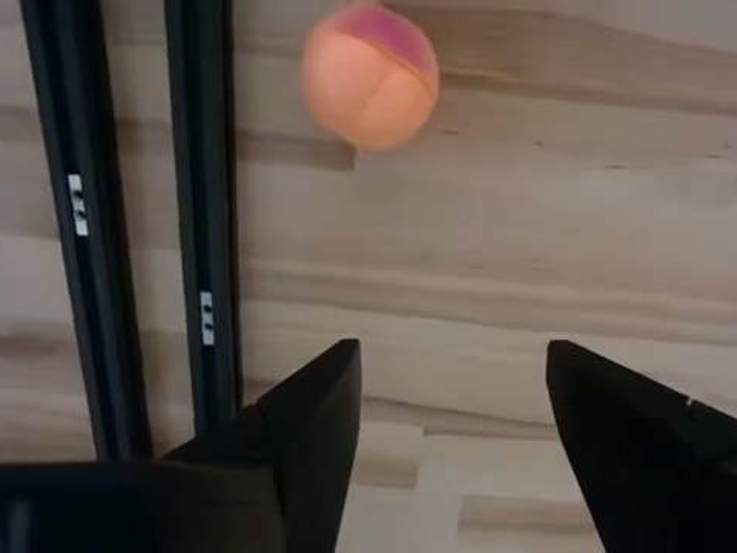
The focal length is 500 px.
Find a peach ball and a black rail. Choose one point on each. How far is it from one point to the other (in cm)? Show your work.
Peach ball: pixel (370, 76), depth ≈ 17.7 cm
Black rail: pixel (79, 231), depth ≈ 22.8 cm
Offset in the image plane ≈ 14.8 cm
Depth offset = 22.8 - 17.7 = 5.1 cm
Straight-line distance = √(offset in the image plane² + depth offset²) = √(14.8² + 5.1²) = 15.7 cm
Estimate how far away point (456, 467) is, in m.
0.295
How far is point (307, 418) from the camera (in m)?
0.070
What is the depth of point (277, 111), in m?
0.224
